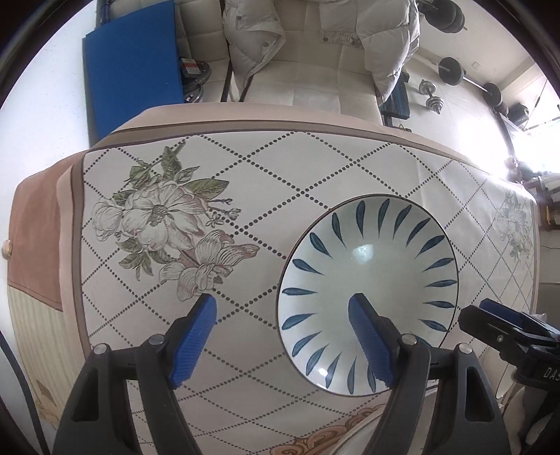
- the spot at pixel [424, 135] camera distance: 1.006 meters
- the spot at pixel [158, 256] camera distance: 0.179 meters
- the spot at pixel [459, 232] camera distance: 0.195 meters
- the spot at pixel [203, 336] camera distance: 0.091 meters
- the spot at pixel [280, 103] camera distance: 0.522 meters
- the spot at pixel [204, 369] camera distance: 0.172 meters
